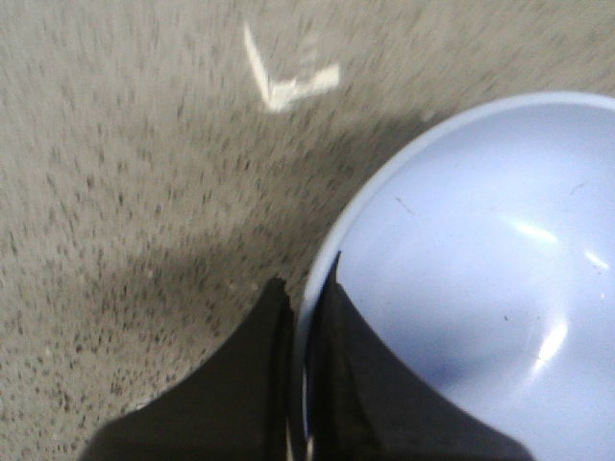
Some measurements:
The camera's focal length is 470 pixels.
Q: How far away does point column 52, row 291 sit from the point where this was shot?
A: 19.0 centimeters
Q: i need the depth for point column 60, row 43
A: 20.4 centimeters
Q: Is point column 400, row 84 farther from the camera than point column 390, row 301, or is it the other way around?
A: point column 400, row 84
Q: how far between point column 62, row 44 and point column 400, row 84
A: 14.6 centimeters
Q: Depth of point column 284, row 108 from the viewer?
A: 20.4 centimeters
